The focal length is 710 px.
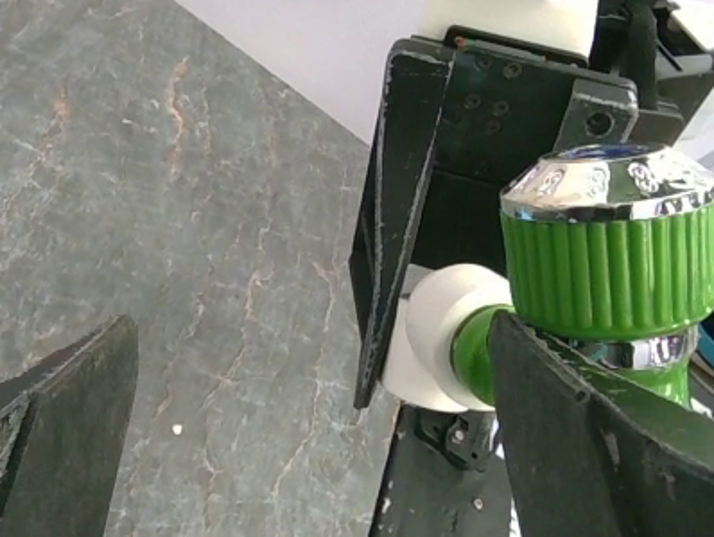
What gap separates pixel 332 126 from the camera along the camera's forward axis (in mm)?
798

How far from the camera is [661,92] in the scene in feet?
1.12

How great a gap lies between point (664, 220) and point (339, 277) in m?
0.52

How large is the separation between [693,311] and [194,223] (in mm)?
487

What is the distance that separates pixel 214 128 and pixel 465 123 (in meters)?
0.46

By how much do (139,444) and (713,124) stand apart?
0.38 m

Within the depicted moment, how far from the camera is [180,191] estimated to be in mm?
584

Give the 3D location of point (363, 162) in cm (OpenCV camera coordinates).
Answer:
(0.6, -12.0, 79.0)

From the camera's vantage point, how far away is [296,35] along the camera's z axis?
804 millimetres

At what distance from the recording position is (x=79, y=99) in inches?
22.86

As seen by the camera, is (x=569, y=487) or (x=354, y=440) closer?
(x=569, y=487)

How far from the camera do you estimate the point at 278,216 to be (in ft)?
2.10

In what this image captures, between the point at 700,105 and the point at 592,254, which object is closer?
the point at 592,254

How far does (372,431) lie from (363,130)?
42.2 centimetres

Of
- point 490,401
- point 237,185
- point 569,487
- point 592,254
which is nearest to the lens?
point 569,487

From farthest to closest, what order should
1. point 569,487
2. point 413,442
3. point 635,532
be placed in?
point 413,442 → point 569,487 → point 635,532

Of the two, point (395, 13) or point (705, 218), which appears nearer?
point (705, 218)

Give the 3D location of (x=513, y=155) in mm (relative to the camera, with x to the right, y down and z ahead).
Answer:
(56, -41, 254)

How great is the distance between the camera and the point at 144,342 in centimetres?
47.4

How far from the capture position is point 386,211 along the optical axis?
0.24m

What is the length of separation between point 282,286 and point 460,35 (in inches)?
14.63

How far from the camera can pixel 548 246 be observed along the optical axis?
13.0 centimetres

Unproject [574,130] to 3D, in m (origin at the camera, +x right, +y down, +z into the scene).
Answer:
(0.070, -0.045, 0.228)
